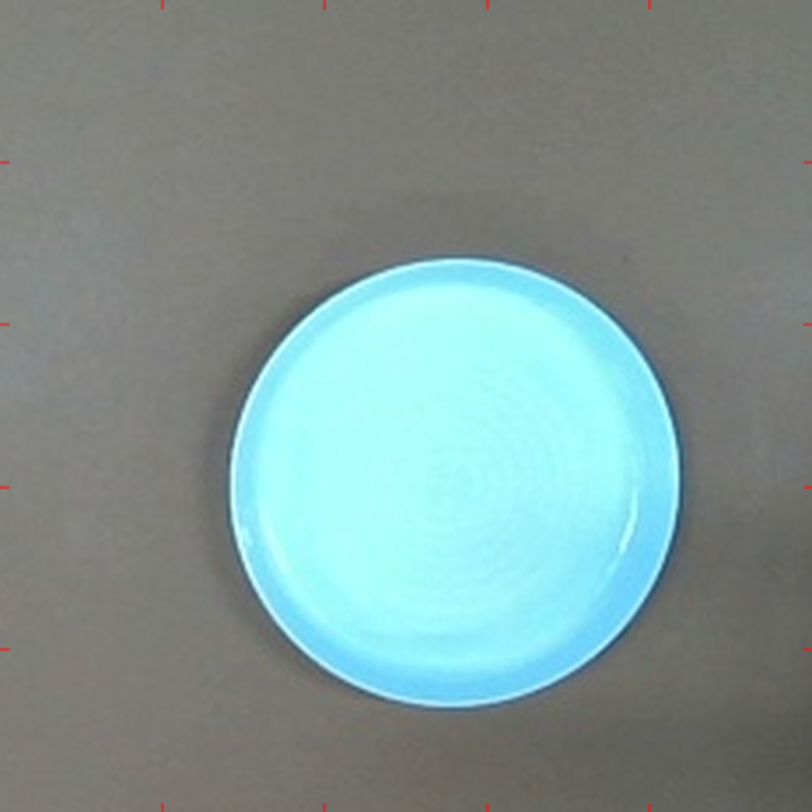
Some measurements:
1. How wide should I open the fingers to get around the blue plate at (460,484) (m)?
0.188 meters
